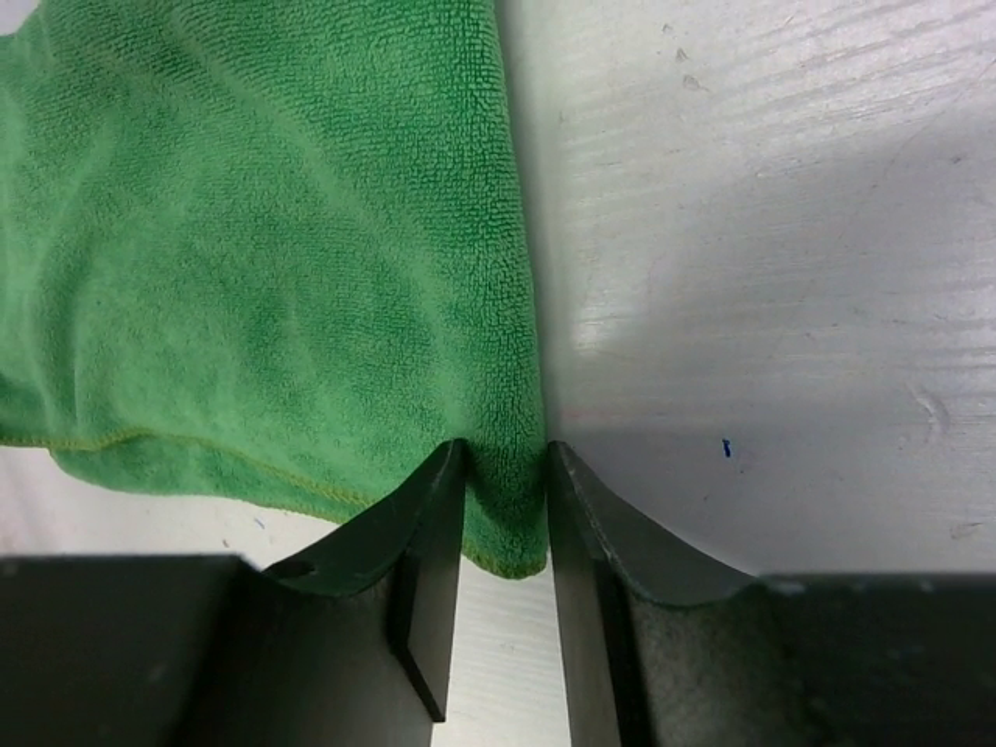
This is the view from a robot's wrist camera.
How big is the sideways gap from the hand to the green towel near (x=268, y=284), and which way? Tell me briefly.
Maybe 6.5 centimetres to the left.
With 9.5 centimetres more along my pointing direction, would I still be short of the green towel near (x=268, y=284)? Reply YES or NO.
NO
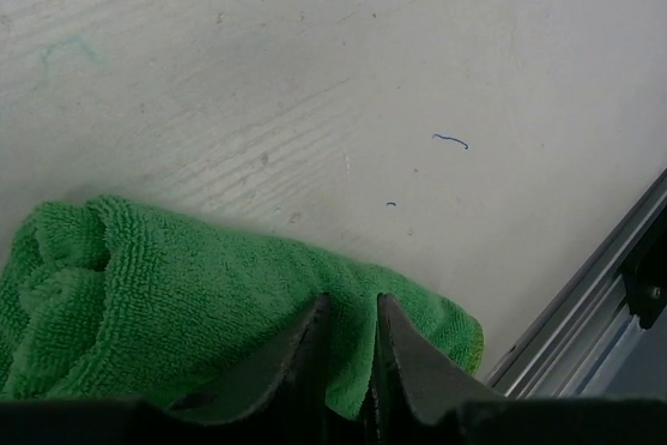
How big is the sideways gap from the hand to the green towel near (x=123, y=296), and which way? Tell me briefly.
Maybe 5.3 centimetres to the left.
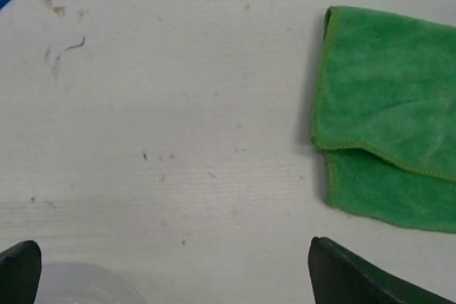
How big is the sideways gap from the hand to the green towel near (x=443, y=121), and which way? Tell me briefly.
Maybe 18.9 centimetres to the right.
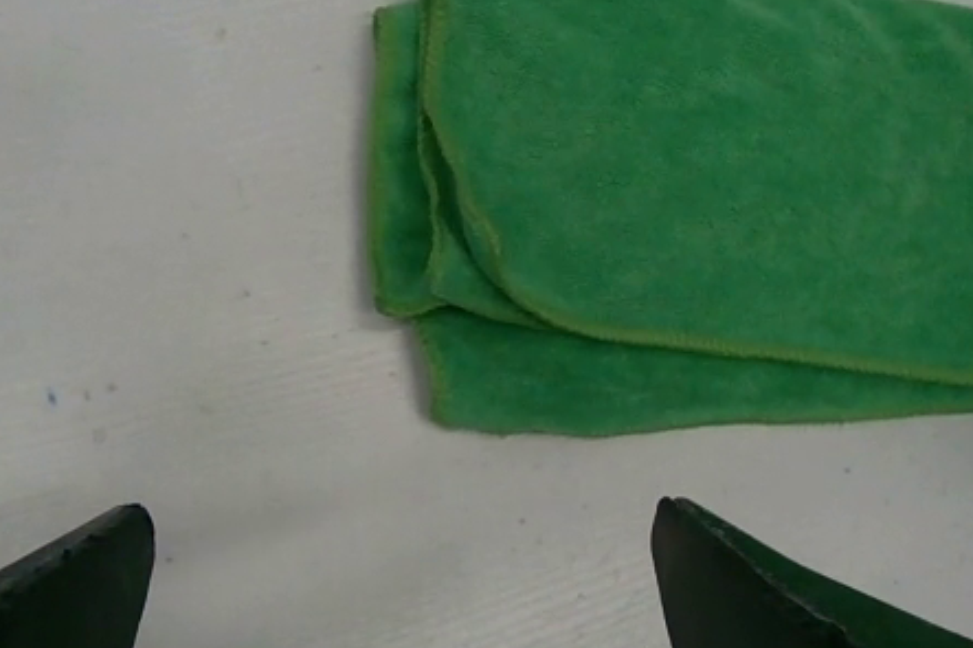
How big is the sideways gap from the hand to the green towel near (x=673, y=200), and which way? Tell me briefly.
Maybe 9.2 centimetres to the right.
